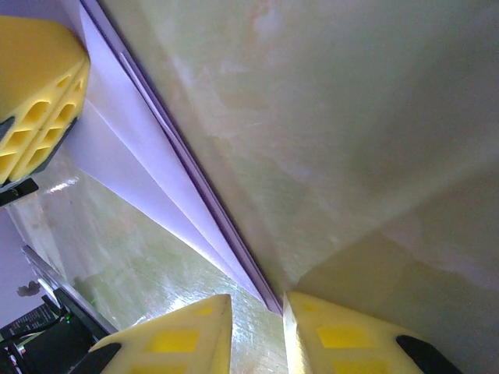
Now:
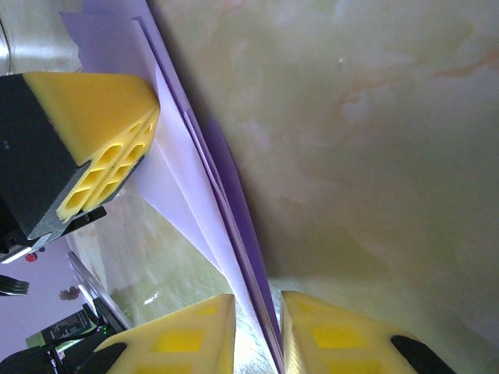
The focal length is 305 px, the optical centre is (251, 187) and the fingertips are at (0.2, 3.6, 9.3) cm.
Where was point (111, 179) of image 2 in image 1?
[40, 144]
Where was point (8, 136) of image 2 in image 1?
out of view
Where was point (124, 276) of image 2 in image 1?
[80, 261]
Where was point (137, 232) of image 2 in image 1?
[84, 207]
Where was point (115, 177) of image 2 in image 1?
[45, 141]
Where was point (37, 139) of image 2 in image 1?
out of view
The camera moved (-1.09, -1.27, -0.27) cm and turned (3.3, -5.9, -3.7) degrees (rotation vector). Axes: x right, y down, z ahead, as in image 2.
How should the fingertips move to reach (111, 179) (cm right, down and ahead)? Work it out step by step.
In image 1: (40, 144)
Lens distortion: small
With the camera's turn undone = (40, 144) rotated by (-3.3, 5.9, 3.7) degrees = (87, 152)
Parallax in y = 152 - 179 = -27 px
Pixels from centre = 152 - 187 = -35 px
Depth = (focal length * move down - pixels from centre * move ahead) / parallax = (305 * (-1.27) - (-35) * (-0.27)) / (-27) = (-387.35 - 9.45) / (-27) = -396.8 / (-27) = 14.7 cm
Right of the camera = (x - centre x) * depth / focal length = (111 - 251) * 14.7 / 305 = -6.7 cm
Down from the camera = (y - centre y) * depth / focal length = (179 - 187) * 14.7 / 305 = -0.4 cm
From the fingertips = (right, down, depth) - fingertips = (-6.7, -0.4, 14.7) - (0.2, 3.6, 9.3) = (-6.9, -4.0, 5.4) cm
Is that point where the fingertips would close? no
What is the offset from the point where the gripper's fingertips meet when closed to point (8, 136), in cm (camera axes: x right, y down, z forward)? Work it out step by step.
In image 1: out of view, so can't triangulate
Depth: about 9.8 cm
Right of the camera: about -8.0 cm
Down from the camera: about -1.7 cm
From the fingertips = (right, down, depth) - fingertips = (-8.0, -1.7, 9.8) - (0.2, 3.6, 9.3) = (-8.2, -5.3, 0.5) cm
Is that point where the fingertips would close? no
